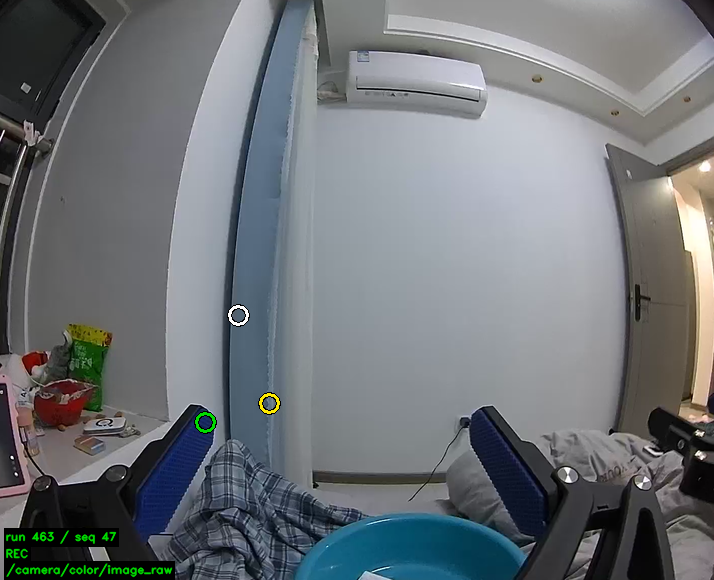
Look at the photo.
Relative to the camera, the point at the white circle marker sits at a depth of 89.0 cm.
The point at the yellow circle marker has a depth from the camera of 86.7 cm.
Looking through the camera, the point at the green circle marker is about 10.4 cm away.
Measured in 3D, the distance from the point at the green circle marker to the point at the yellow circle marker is 84.1 cm.
